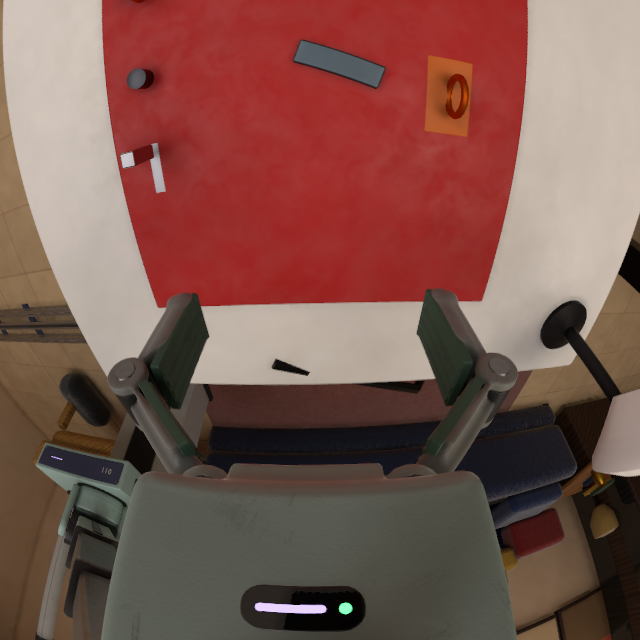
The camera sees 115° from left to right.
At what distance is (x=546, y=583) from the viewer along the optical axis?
154.1 cm

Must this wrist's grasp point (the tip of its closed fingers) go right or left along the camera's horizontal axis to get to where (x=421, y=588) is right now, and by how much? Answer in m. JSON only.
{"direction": "right", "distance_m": 0.020}

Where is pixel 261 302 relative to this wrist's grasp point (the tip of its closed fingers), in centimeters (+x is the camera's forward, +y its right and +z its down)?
(33.1, -8.3, -2.3)

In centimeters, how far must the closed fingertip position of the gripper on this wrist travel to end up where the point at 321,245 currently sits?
29.2

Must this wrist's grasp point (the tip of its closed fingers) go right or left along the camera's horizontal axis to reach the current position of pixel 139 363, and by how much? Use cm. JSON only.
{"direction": "left", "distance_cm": 5.6}

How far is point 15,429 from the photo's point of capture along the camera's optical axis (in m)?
1.88

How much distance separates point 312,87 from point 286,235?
19.1cm

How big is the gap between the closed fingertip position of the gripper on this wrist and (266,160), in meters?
0.28

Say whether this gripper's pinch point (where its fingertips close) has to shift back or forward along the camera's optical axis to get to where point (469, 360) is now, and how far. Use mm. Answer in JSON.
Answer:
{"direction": "back", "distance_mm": 41}

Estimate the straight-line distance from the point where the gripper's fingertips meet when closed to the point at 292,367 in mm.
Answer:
435

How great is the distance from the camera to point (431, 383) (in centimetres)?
168.5

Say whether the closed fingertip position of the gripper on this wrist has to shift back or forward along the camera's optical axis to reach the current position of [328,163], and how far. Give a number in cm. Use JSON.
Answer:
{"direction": "forward", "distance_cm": 20.9}

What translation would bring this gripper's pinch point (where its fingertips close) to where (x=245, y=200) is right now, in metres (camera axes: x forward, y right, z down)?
(0.234, -0.089, -0.146)

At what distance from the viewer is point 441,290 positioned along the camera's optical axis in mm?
125

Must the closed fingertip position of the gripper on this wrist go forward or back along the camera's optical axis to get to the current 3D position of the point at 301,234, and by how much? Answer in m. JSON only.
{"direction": "forward", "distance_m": 0.266}

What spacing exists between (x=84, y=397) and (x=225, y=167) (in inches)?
77.92

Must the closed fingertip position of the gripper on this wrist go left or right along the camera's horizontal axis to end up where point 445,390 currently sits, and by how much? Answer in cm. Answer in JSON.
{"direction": "right", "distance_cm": 5.0}

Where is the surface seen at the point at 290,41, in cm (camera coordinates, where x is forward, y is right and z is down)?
(25.2, -3.2, -30.3)

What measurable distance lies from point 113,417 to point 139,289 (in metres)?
2.10

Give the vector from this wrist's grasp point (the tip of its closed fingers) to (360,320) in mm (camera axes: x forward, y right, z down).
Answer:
(365, 68, 4)
